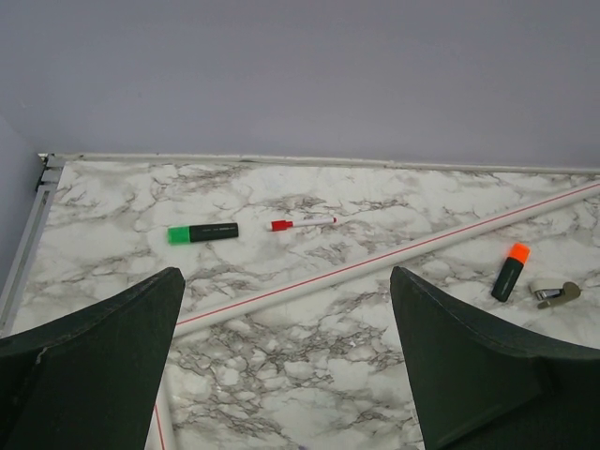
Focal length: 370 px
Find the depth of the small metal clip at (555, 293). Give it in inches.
21.8
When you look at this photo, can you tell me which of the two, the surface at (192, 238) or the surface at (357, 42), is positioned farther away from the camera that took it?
surface at (192, 238)
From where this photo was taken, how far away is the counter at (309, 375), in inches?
19.2
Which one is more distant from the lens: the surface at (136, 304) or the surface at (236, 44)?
surface at (236, 44)
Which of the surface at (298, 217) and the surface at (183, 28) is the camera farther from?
surface at (298, 217)
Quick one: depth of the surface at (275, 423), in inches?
18.1
